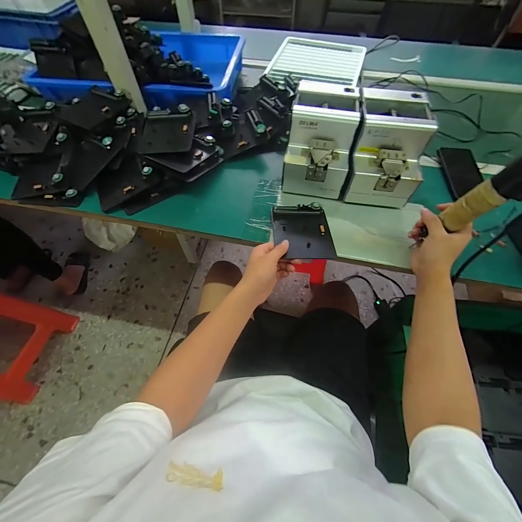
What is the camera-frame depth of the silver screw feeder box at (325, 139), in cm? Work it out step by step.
Edges: (331, 83), (313, 196)
Actual size parallel to the image plane ≈ 23.9 cm
Size in the image = √((331 − 313)² + (196 − 83)²) = 114 px
Focal length ≈ 250 px
Distance from the camera = focal length × actual size / size in the image = 250 × 23.9 / 114 = 52.4 cm
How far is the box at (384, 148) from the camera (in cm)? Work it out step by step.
Edges: (403, 90), (383, 207)
Actual size parallel to the image plane ≈ 24.1 cm
Size in the image = √((403 − 383)² + (207 − 90)²) = 119 px
Distance from the camera = focal length × actual size / size in the image = 250 × 24.1 / 119 = 50.6 cm
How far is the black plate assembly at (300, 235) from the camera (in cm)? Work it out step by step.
Edges: (272, 234), (331, 234)
Actual size parallel to the image plane ≈ 11.3 cm
Size in the image = 331 − 272 = 59 px
Distance from the camera = focal length × actual size / size in the image = 250 × 11.3 / 59 = 47.9 cm
